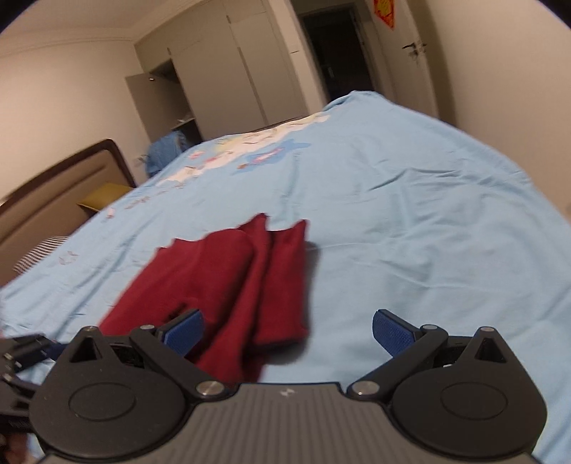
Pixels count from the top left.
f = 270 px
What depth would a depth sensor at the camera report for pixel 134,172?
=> 2.40 metres
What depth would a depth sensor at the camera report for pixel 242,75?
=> 2.40 metres
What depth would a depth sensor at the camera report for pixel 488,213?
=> 0.25 metres
